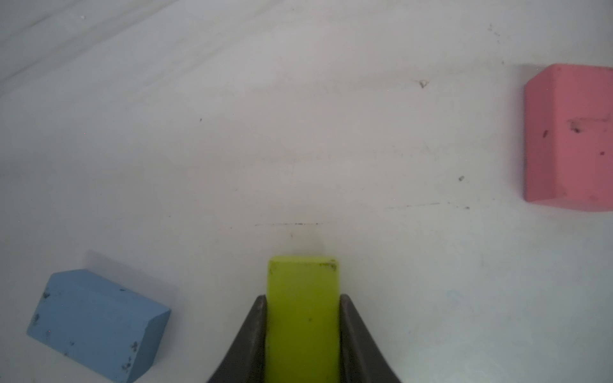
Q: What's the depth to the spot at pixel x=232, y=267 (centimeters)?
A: 11.4
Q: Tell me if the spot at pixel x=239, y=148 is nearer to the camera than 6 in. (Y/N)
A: Y
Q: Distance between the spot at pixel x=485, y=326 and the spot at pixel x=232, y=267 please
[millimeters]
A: 123
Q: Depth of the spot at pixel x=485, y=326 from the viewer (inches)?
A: 3.8
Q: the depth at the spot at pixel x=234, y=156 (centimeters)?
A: 12.4
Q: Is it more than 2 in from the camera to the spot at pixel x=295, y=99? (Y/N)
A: Y
